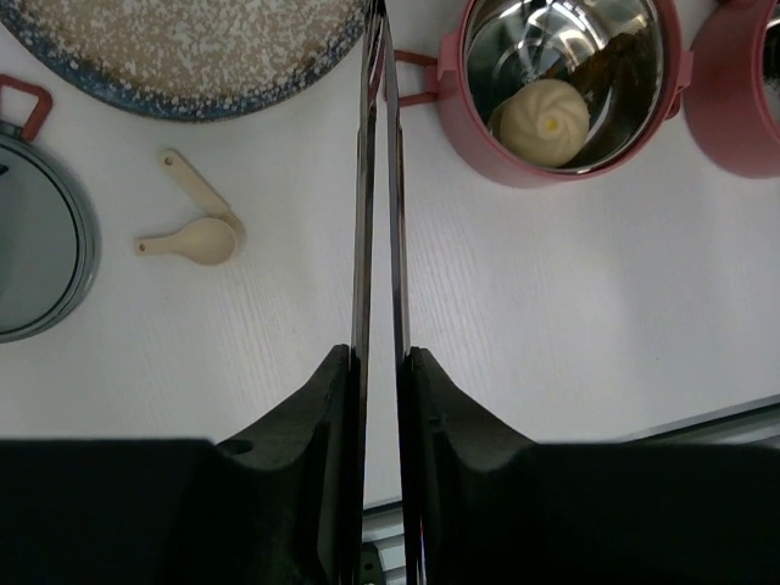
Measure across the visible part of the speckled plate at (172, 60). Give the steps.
Actual size ~ 18.6 cm
Opposite edges: (42, 60), (338, 60)
Size in the image = 338 - 42 = 296 px
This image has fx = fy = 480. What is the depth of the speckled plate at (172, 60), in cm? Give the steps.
Distance = focal length * actual size / size in the image = 480 * 18.6 / 296 = 30.2 cm
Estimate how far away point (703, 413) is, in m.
0.404
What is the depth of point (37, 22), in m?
0.298
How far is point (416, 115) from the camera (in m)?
0.343
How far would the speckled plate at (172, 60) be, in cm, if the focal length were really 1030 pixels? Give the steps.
Distance = focal length * actual size / size in the image = 1030 * 18.6 / 296 = 64.7 cm
